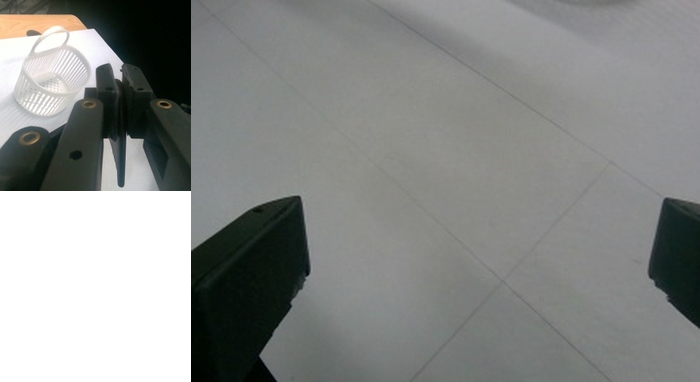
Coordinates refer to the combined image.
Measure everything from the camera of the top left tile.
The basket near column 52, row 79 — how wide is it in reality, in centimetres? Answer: 9.7 centimetres
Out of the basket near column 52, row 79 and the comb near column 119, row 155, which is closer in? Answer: The comb is in front.
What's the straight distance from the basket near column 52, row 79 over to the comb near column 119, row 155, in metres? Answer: 0.327 metres or so.
